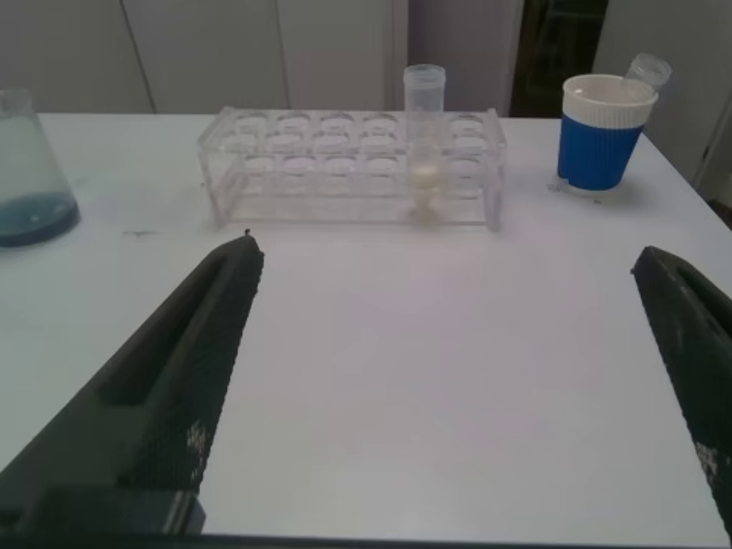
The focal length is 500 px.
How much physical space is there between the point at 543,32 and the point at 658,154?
2394 mm

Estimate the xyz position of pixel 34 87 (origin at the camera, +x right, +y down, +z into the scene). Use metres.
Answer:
(-0.829, -0.469, 1.312)

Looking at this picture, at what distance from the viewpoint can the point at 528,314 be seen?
32.7 centimetres

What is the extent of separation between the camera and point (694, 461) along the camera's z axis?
0.24 metres

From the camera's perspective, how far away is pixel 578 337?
309mm

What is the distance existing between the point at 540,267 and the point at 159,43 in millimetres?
1343

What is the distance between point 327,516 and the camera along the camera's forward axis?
234 mm

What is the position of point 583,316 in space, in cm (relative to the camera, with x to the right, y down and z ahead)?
(14.7, 2.8, 32.3)

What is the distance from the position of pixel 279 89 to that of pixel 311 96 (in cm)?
12.6

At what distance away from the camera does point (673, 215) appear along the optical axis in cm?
41.2

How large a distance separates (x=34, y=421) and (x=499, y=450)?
0.837ft

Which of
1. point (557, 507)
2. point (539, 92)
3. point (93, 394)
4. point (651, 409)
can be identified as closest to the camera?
point (93, 394)

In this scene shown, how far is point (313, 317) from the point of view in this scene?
0.34 m

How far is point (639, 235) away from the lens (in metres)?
0.39

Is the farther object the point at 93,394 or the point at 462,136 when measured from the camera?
the point at 462,136

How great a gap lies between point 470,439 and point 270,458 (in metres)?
0.10

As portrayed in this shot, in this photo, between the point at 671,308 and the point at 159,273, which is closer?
the point at 671,308

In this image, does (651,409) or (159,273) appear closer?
(651,409)

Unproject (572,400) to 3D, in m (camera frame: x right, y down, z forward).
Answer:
(0.119, 0.072, 0.273)

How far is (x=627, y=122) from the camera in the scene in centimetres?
39.1

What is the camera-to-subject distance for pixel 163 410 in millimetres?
79

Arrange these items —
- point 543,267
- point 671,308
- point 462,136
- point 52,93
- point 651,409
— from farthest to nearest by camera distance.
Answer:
point 52,93 → point 462,136 → point 543,267 → point 651,409 → point 671,308

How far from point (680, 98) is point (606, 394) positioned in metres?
1.49
